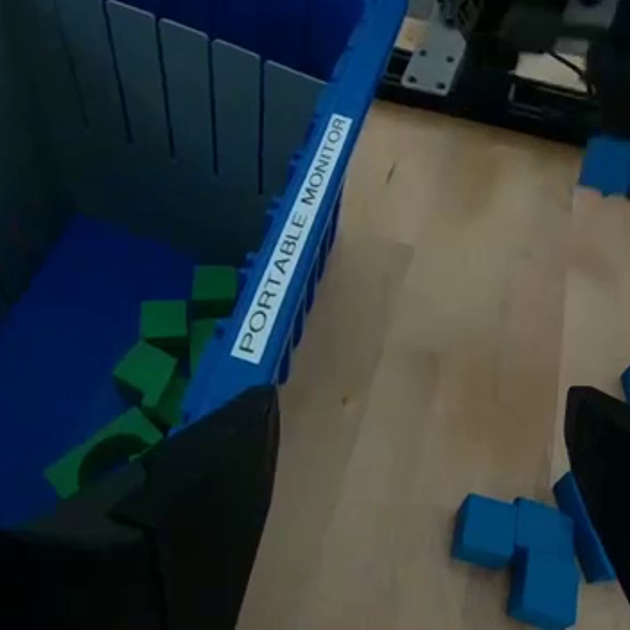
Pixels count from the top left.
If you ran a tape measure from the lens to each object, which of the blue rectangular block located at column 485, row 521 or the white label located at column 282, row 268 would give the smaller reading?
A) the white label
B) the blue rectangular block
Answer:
A
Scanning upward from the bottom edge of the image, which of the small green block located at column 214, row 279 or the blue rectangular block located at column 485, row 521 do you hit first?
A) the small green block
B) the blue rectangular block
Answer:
B
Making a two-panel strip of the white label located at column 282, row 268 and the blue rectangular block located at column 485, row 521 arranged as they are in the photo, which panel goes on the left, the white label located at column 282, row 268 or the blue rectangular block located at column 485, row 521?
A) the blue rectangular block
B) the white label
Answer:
B
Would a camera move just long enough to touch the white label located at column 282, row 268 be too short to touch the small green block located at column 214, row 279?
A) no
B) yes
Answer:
B
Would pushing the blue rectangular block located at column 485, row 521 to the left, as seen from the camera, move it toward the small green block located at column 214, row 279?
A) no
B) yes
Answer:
B
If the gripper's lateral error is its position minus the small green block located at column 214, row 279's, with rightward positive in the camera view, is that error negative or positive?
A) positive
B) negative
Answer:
A
